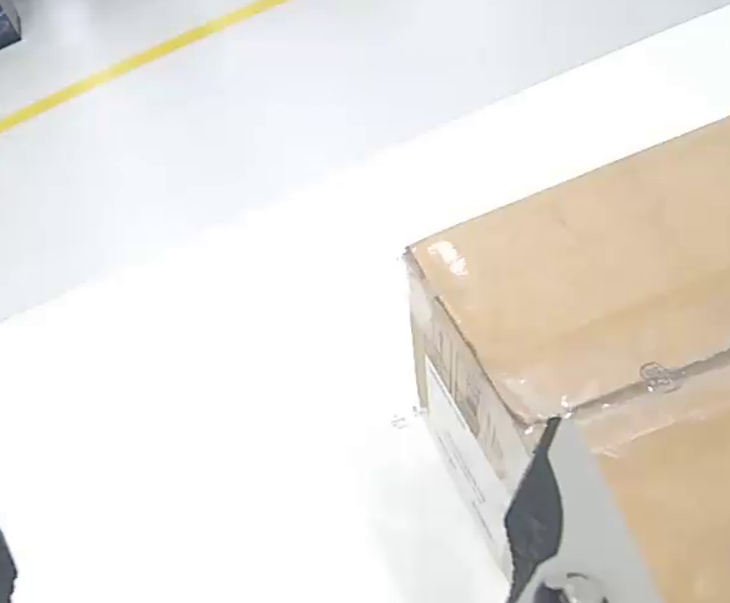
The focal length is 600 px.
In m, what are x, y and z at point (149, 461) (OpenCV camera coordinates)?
(-0.132, 0.098, 0.348)

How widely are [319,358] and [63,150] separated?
1.428 metres

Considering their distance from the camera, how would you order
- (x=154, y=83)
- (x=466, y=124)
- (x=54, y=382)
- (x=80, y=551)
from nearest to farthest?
(x=80, y=551) < (x=54, y=382) < (x=466, y=124) < (x=154, y=83)

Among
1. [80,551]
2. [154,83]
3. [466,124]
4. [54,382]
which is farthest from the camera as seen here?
[154,83]

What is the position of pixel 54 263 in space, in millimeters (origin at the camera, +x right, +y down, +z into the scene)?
(-689, -96, 1262)

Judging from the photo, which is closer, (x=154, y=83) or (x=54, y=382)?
(x=54, y=382)

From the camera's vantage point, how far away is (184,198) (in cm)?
137.2

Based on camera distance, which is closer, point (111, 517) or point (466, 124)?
point (111, 517)

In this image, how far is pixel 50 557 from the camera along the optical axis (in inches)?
12.20

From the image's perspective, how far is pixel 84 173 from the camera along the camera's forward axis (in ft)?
4.766

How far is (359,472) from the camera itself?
0.341m

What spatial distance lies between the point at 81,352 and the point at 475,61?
1.425m

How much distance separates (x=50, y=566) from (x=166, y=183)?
1.219 meters

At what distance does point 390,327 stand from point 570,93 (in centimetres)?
25.0

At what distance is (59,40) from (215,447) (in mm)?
1980

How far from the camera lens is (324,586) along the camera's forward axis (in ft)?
0.992

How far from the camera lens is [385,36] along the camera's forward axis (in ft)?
5.607

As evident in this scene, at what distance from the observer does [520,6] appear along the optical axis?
68.26 inches

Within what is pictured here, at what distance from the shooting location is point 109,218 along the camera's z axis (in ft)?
4.412

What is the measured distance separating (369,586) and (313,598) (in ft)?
0.100

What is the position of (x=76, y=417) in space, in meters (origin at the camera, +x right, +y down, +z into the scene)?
(-0.190, 0.075, 0.367)

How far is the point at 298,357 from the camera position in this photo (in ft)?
1.277
